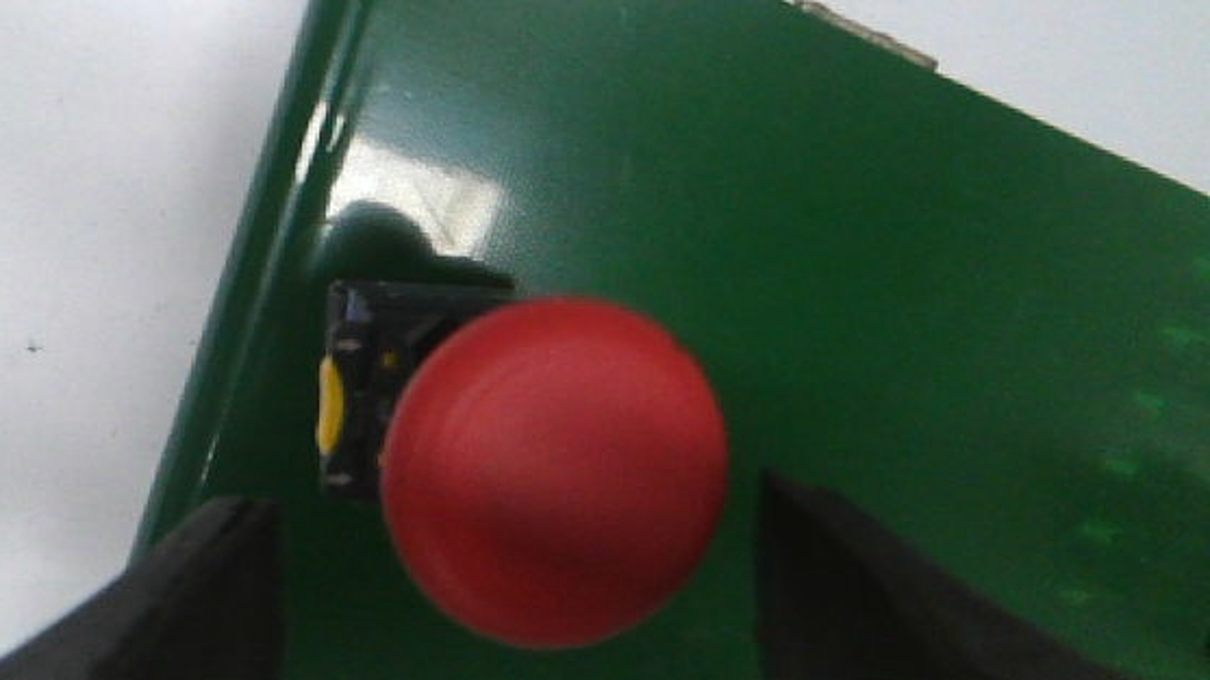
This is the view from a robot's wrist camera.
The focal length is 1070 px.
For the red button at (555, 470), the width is 4.0 cm.
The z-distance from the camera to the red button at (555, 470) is 12.0 cm.
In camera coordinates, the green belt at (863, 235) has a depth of 20.4 cm.
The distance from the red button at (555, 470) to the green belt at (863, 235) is 10.9 cm.
